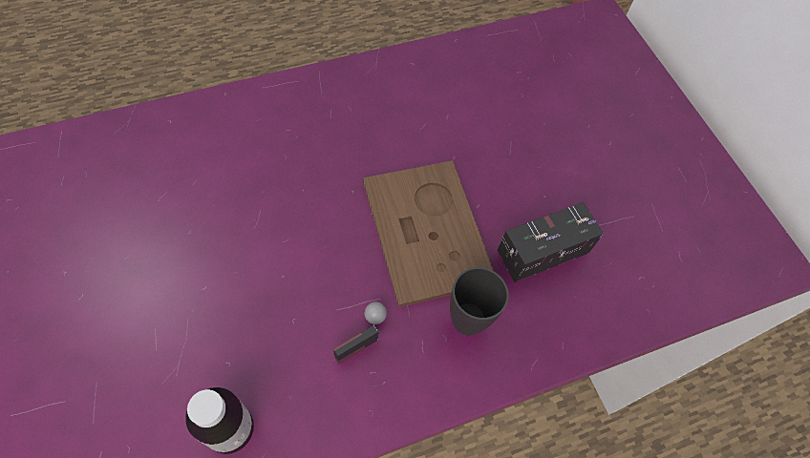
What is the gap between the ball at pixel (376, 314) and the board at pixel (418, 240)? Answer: 1.7 cm
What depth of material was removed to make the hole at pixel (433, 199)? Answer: 0.5 cm
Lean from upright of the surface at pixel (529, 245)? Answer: 90°
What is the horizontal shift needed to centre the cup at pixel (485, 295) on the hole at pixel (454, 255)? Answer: 7.8 cm
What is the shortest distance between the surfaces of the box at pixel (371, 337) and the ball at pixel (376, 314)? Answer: 0.8 cm
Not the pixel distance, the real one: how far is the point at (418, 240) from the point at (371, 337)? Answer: 14.1 cm
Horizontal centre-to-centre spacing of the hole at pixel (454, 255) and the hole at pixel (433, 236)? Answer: 3.6 cm
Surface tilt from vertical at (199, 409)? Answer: 90°
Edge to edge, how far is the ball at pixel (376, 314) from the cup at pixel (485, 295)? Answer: 7.1 cm
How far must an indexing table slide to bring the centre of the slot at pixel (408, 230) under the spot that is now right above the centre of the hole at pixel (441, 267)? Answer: 6.2 cm
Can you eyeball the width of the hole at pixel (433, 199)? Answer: 4.9 cm
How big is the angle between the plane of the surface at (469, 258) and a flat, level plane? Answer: 0°
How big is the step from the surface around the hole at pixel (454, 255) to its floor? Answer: 0.4 cm
